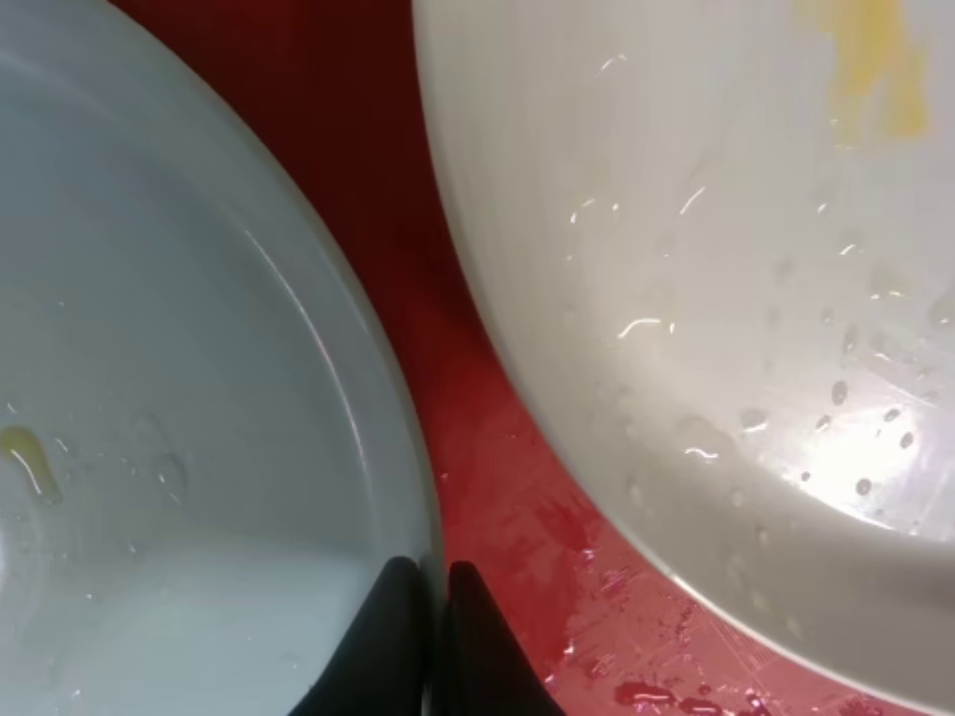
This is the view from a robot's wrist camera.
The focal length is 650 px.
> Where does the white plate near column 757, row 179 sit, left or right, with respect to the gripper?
right
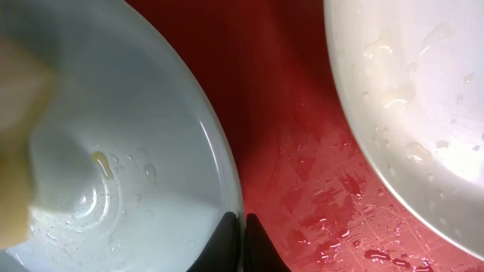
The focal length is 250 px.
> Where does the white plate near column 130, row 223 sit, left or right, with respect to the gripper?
left
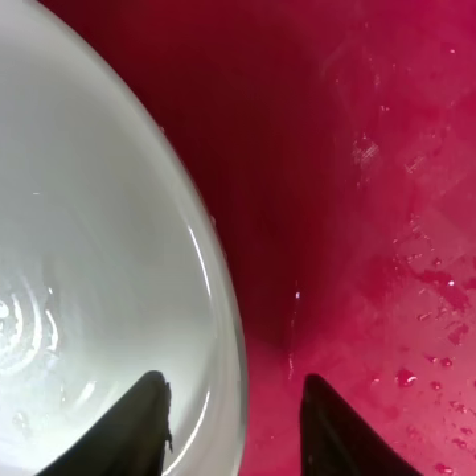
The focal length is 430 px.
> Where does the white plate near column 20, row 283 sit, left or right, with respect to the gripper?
left
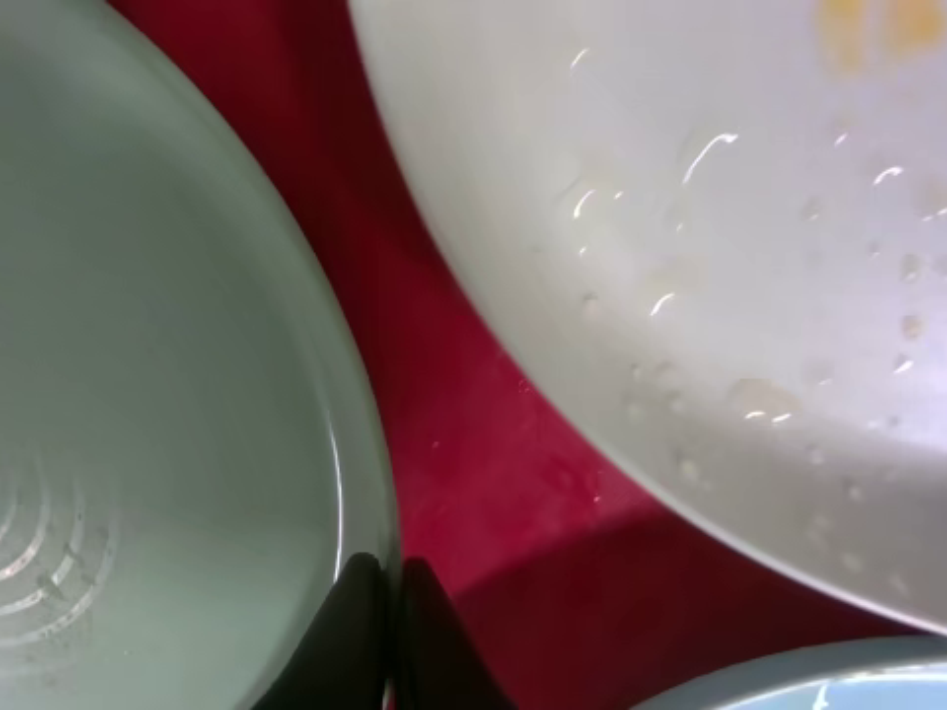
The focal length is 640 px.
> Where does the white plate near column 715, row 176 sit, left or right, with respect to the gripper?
right
